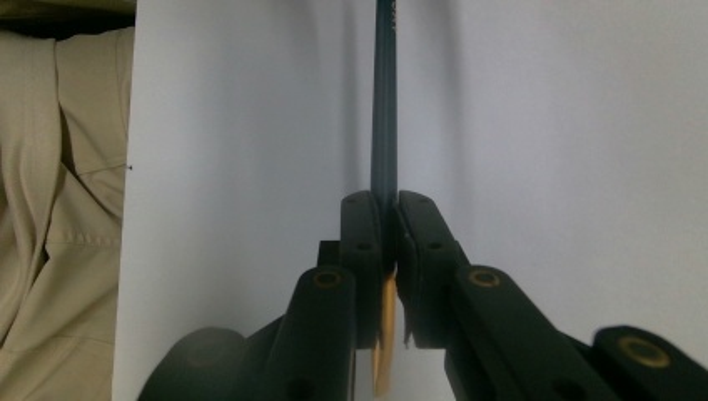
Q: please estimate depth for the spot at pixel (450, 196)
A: Approx. 0.155m.
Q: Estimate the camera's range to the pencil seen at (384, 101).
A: Approx. 0.093m.
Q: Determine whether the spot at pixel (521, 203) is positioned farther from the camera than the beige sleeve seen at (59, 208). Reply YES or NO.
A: NO.
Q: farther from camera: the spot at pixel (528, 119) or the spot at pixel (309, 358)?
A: The spot at pixel (528, 119).
